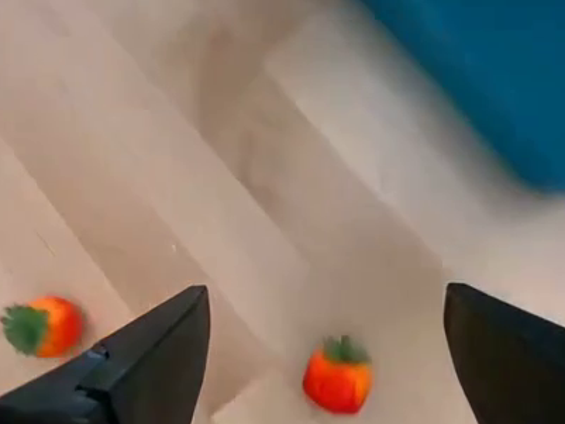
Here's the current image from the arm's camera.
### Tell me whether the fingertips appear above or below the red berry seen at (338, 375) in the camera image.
Above.

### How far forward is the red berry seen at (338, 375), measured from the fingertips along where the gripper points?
2.6 inches.

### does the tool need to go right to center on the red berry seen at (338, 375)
Yes.

